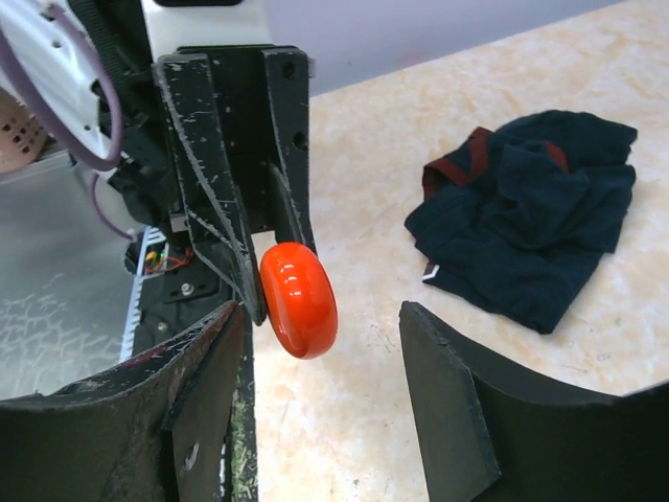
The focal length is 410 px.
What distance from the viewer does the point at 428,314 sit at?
0.130m

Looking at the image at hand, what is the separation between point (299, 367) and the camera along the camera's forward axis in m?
0.401

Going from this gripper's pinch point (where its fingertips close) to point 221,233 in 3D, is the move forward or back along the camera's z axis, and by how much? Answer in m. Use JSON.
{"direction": "forward", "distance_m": 0.045}

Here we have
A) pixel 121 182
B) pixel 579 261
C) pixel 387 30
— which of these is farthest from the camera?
pixel 387 30

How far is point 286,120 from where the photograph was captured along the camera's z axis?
0.192 meters

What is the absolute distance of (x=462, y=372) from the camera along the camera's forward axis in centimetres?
8.4

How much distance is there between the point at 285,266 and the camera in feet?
0.511

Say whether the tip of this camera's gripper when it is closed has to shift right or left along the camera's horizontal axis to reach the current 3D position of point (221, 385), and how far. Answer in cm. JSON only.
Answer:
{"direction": "left", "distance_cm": 2.8}

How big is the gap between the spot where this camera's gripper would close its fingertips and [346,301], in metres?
0.284

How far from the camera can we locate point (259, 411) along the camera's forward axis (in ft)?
1.265

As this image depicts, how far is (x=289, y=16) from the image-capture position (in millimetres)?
635

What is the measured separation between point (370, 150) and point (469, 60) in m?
0.230

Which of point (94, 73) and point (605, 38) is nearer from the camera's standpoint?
point (94, 73)

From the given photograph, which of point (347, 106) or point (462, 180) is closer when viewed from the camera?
point (462, 180)

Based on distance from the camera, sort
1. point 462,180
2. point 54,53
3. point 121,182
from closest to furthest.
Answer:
point 54,53
point 121,182
point 462,180

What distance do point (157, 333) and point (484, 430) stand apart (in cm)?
45.2

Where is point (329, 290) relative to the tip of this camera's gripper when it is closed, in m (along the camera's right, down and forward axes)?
(0.002, -0.006, 0.009)

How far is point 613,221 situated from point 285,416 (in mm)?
353

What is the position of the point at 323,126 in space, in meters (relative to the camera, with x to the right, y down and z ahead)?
(-0.016, -0.193, 0.615)

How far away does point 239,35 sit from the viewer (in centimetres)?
19.3

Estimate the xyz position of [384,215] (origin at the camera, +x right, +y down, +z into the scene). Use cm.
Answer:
(5.9, -4.5, 48.5)

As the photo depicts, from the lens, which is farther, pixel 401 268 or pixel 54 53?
pixel 401 268

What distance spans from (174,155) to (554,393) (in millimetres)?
189

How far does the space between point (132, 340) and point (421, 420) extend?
434 millimetres

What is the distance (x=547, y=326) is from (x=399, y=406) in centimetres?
14.4

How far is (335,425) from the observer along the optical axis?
1.188ft

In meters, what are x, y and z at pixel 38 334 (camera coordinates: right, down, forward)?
(-0.368, 0.099, 0.502)
